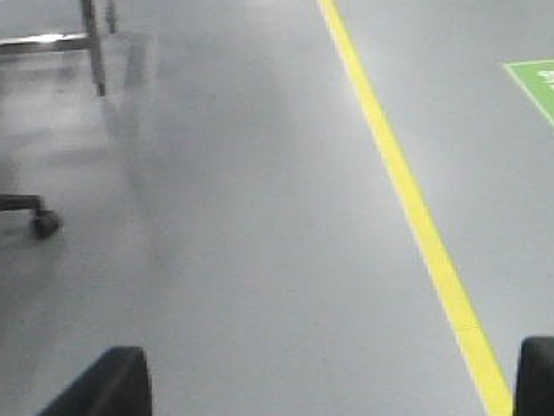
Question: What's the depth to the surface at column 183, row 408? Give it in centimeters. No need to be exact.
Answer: 150 cm.

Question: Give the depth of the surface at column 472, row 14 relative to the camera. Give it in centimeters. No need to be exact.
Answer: 308 cm.

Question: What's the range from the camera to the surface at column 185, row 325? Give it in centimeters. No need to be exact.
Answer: 169 cm.

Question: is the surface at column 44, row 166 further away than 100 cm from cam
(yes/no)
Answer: Yes.

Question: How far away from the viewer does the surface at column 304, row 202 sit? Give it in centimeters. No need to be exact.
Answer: 204 cm.

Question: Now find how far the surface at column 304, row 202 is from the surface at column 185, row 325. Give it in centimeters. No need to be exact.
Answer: 49 cm.

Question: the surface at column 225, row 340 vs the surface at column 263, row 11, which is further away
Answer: The surface at column 263, row 11.

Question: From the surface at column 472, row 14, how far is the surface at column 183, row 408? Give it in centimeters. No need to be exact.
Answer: 210 cm.

